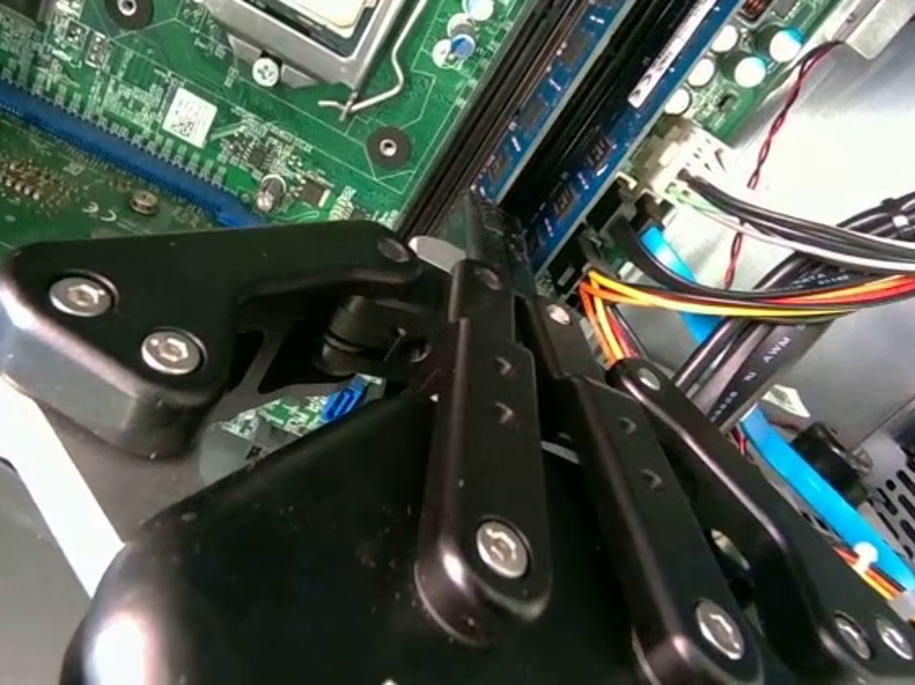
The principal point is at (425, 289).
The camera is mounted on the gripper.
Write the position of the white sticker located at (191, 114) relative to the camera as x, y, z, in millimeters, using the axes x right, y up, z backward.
(-64, 48, -175)

